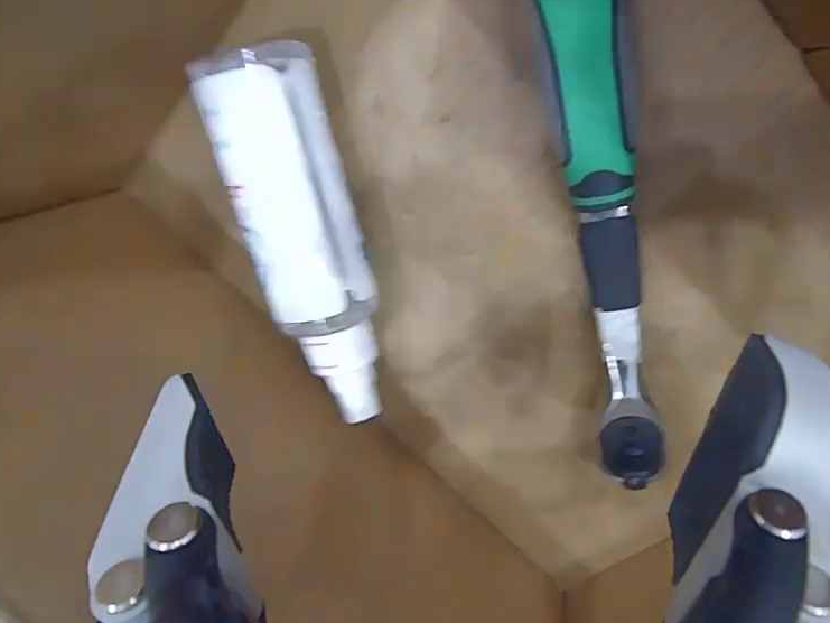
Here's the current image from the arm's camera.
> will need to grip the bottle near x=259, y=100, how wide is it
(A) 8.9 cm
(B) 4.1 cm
B
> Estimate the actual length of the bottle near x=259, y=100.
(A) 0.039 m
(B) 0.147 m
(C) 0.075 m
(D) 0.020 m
B
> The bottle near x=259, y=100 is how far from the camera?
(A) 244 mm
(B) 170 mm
B
